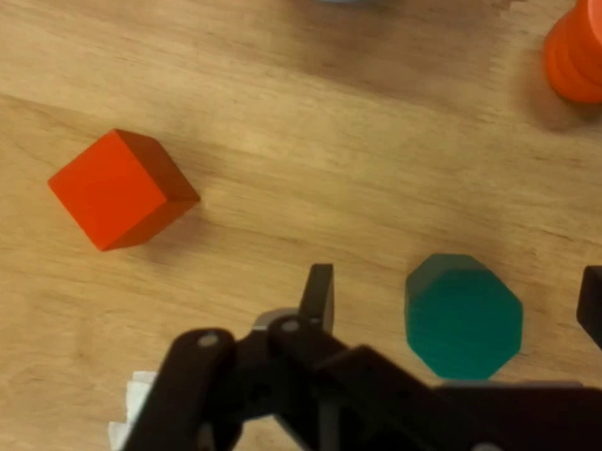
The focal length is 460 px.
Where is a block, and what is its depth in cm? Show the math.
Position in the image: (123, 190)
Edge pixels: (78, 224), (168, 155)
Size in the image = √((168 − 78)² + (224 − 155)²) = 113 px
Real size ≈ 4.1 cm
Depth = focal length × real size ÷ size in the image = 460 × 4.1 ÷ 113 = 16.7 cm
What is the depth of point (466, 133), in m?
0.183
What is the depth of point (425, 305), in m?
0.148
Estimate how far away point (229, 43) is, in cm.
18.6
